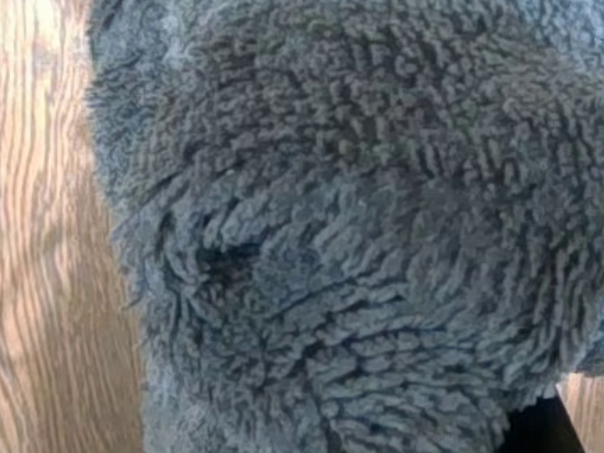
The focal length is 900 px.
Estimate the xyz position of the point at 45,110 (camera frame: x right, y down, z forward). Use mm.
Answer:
(-125, -55, 451)

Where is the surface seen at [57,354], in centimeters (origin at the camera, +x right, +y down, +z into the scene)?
(-13.4, 7.1, 49.1)

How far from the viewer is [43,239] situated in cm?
47.1

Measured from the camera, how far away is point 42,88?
448mm

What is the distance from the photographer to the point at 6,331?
488 millimetres

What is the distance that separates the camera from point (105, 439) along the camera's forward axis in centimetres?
50.4

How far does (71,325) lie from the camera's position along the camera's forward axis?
19.06 inches

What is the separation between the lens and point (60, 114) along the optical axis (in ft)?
1.48

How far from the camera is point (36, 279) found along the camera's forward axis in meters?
0.48

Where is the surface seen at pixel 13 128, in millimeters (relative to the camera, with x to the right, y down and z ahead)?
(-142, -47, 455)

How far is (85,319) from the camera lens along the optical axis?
0.48 metres

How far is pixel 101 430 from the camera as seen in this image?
503 millimetres
